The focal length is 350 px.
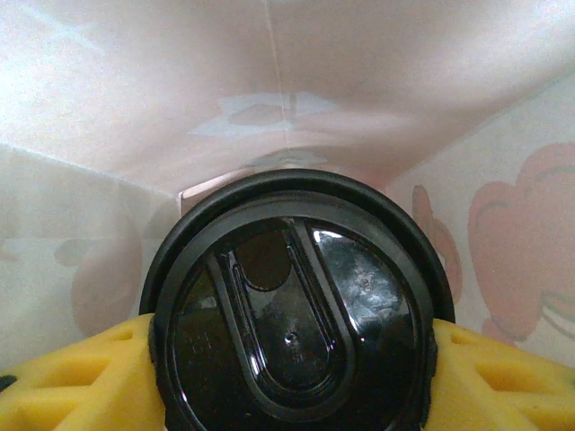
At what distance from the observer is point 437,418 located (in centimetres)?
7.9

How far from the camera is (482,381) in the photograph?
0.06 m

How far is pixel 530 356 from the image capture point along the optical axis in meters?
0.07

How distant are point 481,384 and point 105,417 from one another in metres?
0.07

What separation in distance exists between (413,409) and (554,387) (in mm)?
29

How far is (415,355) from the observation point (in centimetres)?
8.1

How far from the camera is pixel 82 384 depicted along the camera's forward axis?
0.07 meters

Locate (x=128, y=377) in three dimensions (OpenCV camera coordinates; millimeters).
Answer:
(-32, 32, 69)

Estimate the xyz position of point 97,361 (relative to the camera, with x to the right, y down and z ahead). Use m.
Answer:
(-0.039, 0.030, 0.071)

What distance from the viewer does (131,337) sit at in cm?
8.2

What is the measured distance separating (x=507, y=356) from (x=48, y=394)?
0.09 meters

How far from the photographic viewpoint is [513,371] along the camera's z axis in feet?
0.22

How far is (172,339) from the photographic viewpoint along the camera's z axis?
3.25 inches

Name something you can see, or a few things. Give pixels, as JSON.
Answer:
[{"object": "takeout coffee", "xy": [292, 306]}, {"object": "paper bag", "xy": [270, 73]}]
